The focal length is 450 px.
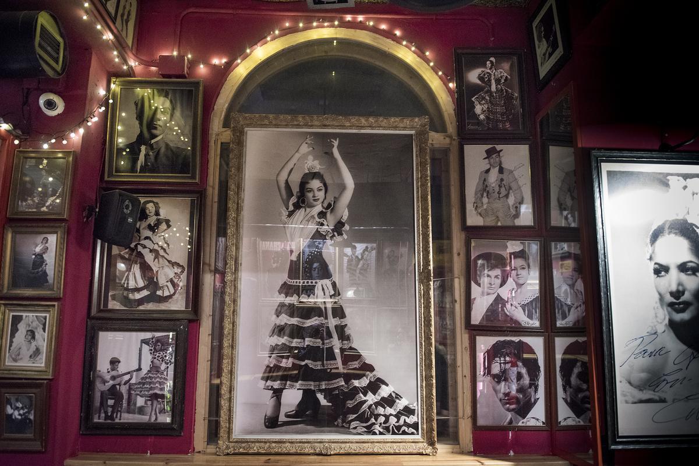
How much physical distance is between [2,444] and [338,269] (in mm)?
2304

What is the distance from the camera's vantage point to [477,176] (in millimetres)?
3283

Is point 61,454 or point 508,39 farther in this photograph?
point 508,39

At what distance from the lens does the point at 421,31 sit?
3529 mm

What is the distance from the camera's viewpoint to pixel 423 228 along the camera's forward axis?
323cm

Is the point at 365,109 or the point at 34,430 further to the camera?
the point at 365,109

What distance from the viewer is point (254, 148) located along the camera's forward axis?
10.8ft

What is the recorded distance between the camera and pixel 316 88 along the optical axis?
349 centimetres

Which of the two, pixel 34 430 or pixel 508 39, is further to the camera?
pixel 508 39

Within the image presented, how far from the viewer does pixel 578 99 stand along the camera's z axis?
2723 millimetres

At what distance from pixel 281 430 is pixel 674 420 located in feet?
7.77

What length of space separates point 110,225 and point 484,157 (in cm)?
262

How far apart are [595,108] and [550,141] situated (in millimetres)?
469

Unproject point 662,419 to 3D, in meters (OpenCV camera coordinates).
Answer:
(1.77, 1.06, 2.54)

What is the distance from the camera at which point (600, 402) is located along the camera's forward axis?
2527 mm

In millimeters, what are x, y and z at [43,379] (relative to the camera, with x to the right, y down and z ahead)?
(-1863, 891, 2725)

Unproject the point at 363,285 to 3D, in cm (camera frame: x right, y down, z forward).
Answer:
(10, 37, 317)

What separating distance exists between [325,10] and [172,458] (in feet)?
11.1

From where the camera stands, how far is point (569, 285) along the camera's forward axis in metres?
3.08

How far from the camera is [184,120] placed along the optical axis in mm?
3273

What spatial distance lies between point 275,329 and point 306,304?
0.90ft
